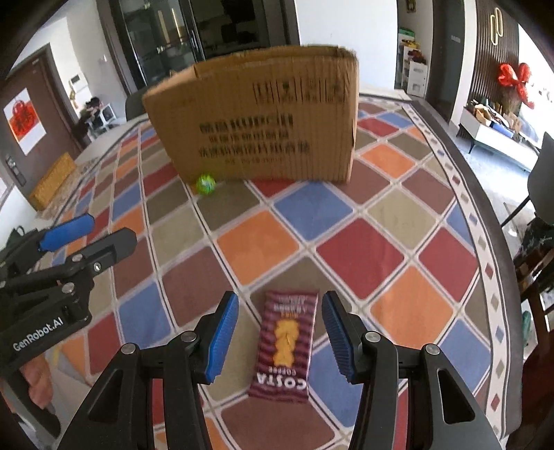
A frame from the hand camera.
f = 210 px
Based on this photo, what's the distance between point (293, 77) and point (235, 346)?
A. 1.062 m B. 0.383 m C. 0.638 m D. 0.230 m
D
Compute the norm of the vector from point (448, 242) to point (230, 87).
A. 0.131 m B. 0.063 m C. 0.568 m D. 0.272 m
D
Between point (293, 77) and point (448, 242), which is at greater depth?
A. point (293, 77) B. point (448, 242)
B
Please tell me the depth of point (172, 305) as seen from the camera.
A. 0.328 m B. 0.058 m C. 0.184 m D. 0.104 m
C
Is point (411, 173) located more distant from the camera compared to point (379, 354)?
A. No B. Yes
B
How far away does point (235, 346) sit from the point where this was shot?
A. 0.285 m B. 0.158 m C. 0.512 m D. 0.920 m
B
Let me know the depth of point (230, 87).
A. 0.156 m B. 0.331 m
A
Give me the direct distance from point (172, 305) to point (411, 173).
A. 0.332 m B. 0.229 m C. 0.481 m
A
